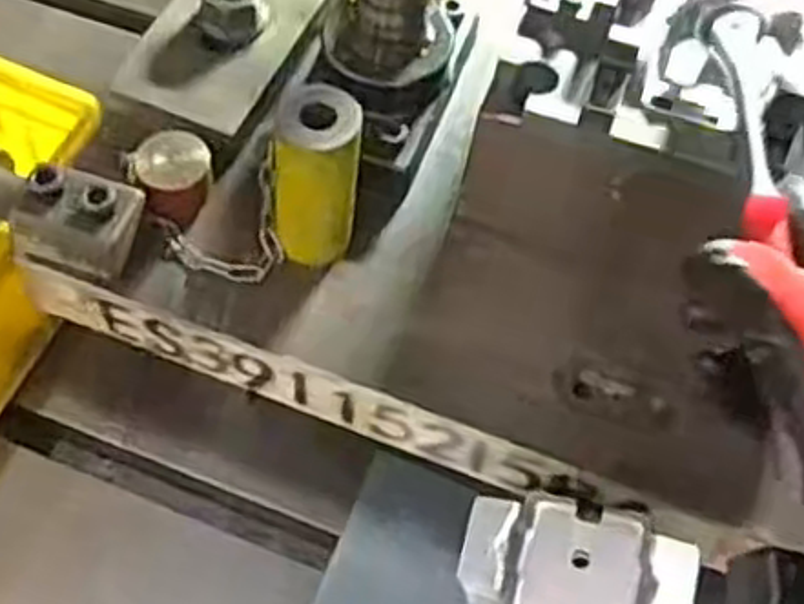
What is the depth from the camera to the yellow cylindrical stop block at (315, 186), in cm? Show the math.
Edges: (321, 83), (303, 266)
Real size parallel to the image plane: about 9.1 cm
Size in pixels = sqrt((321 - 303)^2 + (266 - 83)^2) = 184 px
Focal length: about 1090 px
Distance = focal length * real size / size in pixels = 1090 * 9.1 / 184 = 53.9 cm
